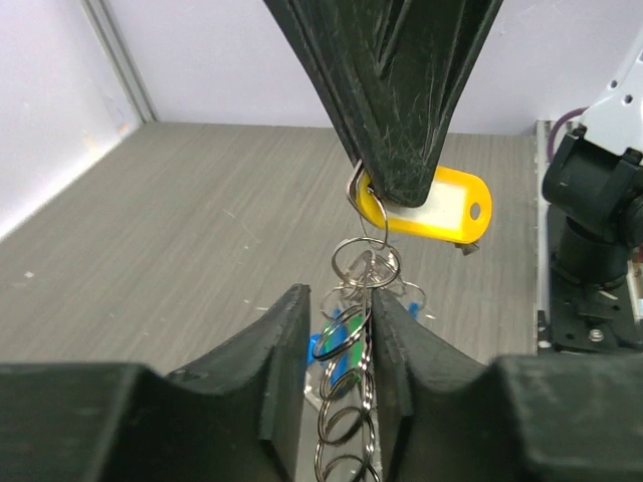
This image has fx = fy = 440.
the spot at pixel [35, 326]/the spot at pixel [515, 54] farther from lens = spot at pixel [515, 54]
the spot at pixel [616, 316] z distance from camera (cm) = 37.0
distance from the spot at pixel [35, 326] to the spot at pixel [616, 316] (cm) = 59.4
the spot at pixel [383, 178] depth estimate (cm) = 11.3
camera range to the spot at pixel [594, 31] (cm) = 53.2
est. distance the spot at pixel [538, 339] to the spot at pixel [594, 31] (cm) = 41.8
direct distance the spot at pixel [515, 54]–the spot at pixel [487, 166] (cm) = 16.1
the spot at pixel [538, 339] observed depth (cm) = 37.8
